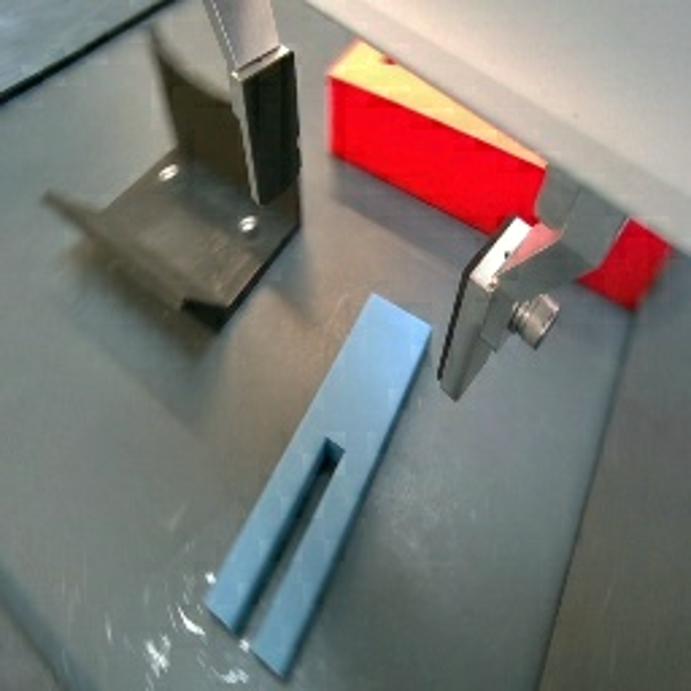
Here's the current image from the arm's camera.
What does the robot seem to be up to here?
Reaching to pick up a part
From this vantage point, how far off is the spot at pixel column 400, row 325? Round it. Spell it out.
Twenty-four centimetres
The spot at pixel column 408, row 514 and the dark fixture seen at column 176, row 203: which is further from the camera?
The dark fixture seen at column 176, row 203
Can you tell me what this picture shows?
A two-fingered gripper hovers over a grey work surface holding a blue slotted piece, a dark bent bracket and a long red block with a pale top.
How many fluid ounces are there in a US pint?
There are 16 fluid ounces in a US pint.
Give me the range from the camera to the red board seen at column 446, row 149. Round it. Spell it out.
Twenty-eight centimetres
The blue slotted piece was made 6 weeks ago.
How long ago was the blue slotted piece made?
It was made 6 weeks ago.
